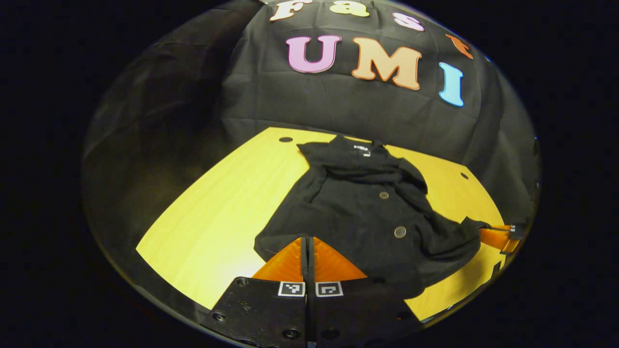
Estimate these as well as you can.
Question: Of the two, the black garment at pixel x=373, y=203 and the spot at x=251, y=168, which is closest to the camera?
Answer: the black garment at pixel x=373, y=203

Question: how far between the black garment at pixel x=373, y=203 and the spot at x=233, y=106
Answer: about 92.3 centimetres

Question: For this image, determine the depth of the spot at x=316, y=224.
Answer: about 24.5 centimetres

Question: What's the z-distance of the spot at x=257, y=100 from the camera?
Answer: about 73.6 centimetres

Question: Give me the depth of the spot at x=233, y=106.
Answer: about 74.8 centimetres

